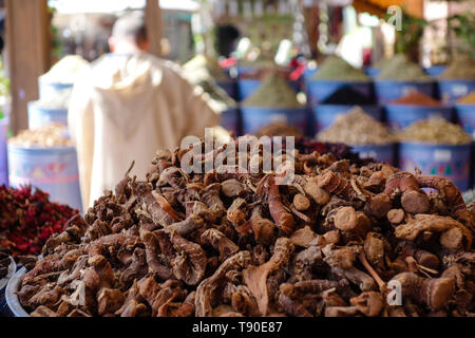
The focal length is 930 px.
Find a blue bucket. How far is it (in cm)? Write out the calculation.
Pixel: (46, 171)
Opposite edges: (8, 153), (78, 187)
Size in the image = sqrt((78 - 8)**2 + (187 - 153)**2) = 78 px
Real size ~ 39.1 cm
Distance from the camera = focal length * real size / size in the image = 930 * 39.1 / 78 = 466.2 cm
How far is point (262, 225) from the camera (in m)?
2.686
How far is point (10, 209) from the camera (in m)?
3.490
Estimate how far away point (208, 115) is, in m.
4.603
